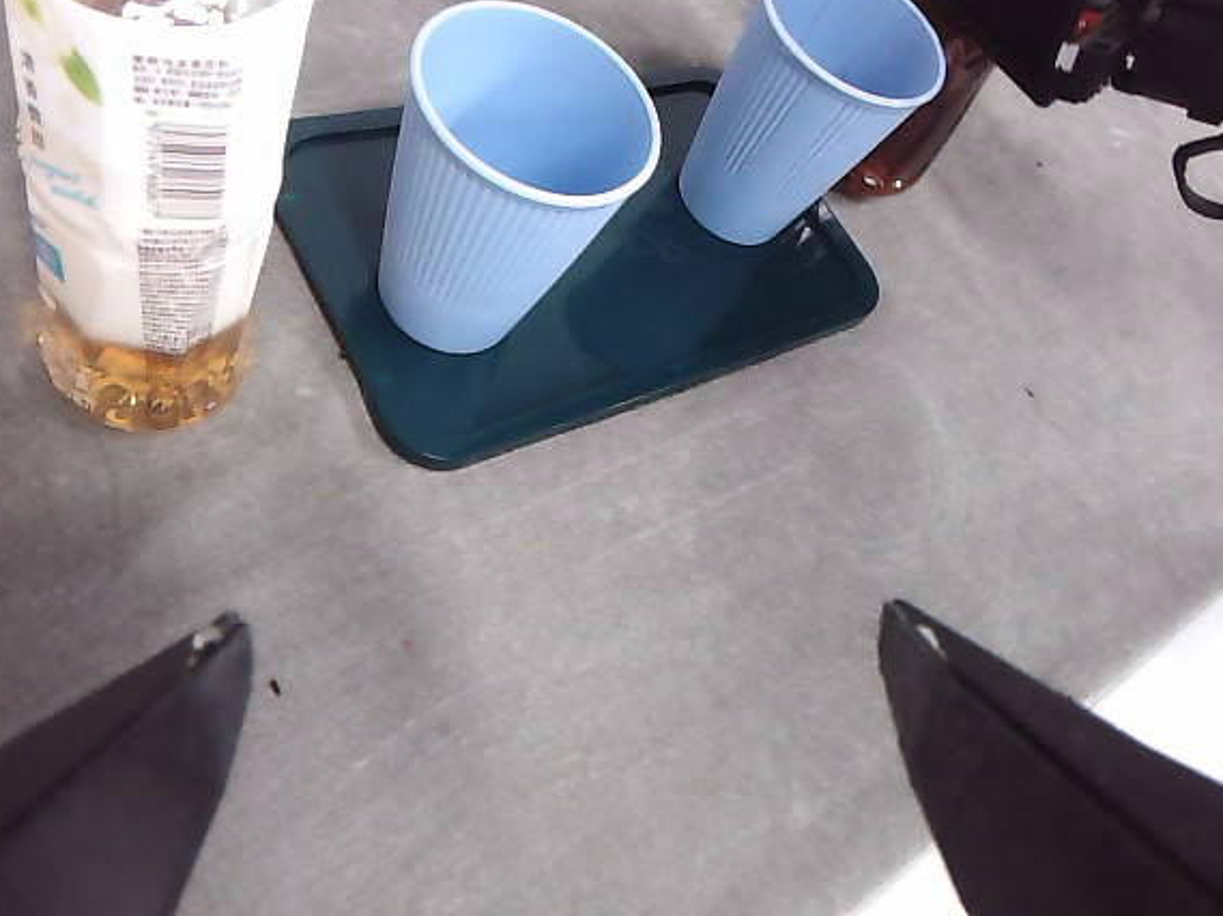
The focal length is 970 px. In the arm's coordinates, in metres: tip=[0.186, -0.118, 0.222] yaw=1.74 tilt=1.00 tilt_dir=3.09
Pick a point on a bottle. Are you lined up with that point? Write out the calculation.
Bottle: pixel (157, 1)
Spot straight below the gripper: (352, 887)
Error right in the image ≈ -0.077 m
Error up in the image ≈ 0.128 m
Image right, in the arm's axes = (cos(yaw), sin(yaw)) = (cos(1.74), sin(1.74)) = (-0.168, 0.986)
Image up, in the arm's axes = (-sin(yaw), cos(yaw)) = (-0.986, -0.168)
Move = error right × image right + error up × image up = -0.077 × (-0.168, 0.986) + 0.128 × (-0.986, -0.168) = (-0.113, -0.097) m
New position = tip + move = (0.186, -0.118) + (-0.113, -0.097) = (0.073, -0.215) m
Length of the move = √((-0.113)² + (-0.097)²) = 0.149 m
Lined up (within 0.02 m)? 0.149 ≥ 0.02, so no
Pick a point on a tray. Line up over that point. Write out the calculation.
Tray: pixel (665, 308)
Spot straight below the gripper: (352, 887)
Error right in the image ≈ 0.107 m
Error up in the image ≈ 0.231 m
Image right, in the arm's axes = (cos(yaw), sin(yaw)) = (cos(1.74), sin(1.74)) = (-0.168, 0.986)
Image up, in the arm's axes = (-sin(yaw), cos(yaw)) = (-0.986, -0.168)
Move = error right × image right + error up × image up = 0.107 × (-0.168, 0.986) + 0.231 × (-0.986, -0.168) = (-0.246, 0.067) m
New position = tip + move = (0.186, -0.118) + (-0.246, 0.067) = (-0.060, -0.051) m
Length of the move = √((-0.246)² + 0.067²) = 0.255 m
Already lined up (within 0.02 m)? 0.255 ≥ 0.02, so no
